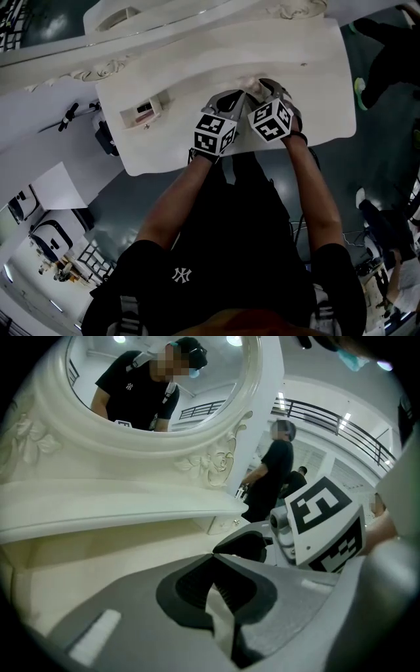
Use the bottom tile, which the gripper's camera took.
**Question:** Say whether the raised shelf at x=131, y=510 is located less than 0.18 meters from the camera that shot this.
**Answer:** Yes.

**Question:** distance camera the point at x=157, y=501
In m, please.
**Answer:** 0.138 meters.

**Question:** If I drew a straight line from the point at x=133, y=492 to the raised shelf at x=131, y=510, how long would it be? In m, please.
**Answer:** 0.052 meters.

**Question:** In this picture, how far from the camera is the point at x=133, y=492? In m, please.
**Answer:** 0.132 meters.

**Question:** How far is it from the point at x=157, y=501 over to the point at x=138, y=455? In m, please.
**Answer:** 0.091 meters.

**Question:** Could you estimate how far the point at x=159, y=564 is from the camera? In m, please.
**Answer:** 0.141 meters.

